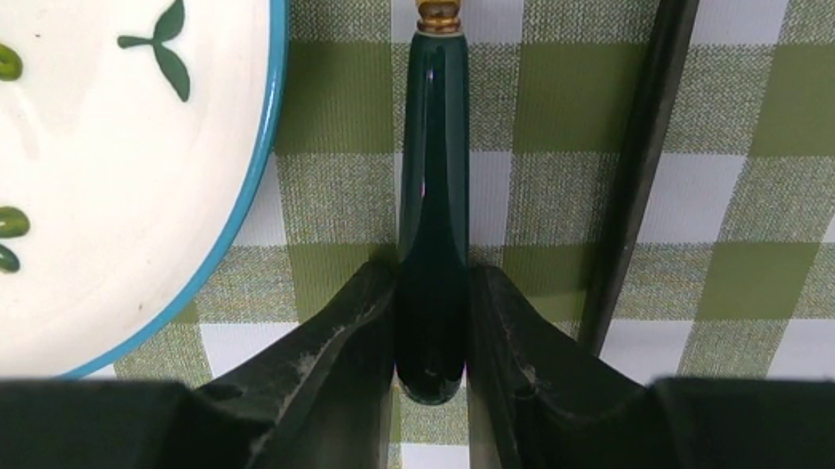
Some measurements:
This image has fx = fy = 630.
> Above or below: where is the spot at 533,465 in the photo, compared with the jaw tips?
below
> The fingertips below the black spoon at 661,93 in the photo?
yes
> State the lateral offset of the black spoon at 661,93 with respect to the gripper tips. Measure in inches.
1.7 to the right
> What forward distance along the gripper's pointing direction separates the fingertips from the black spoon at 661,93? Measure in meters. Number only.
0.010
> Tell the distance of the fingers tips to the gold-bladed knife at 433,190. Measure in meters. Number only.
0.038
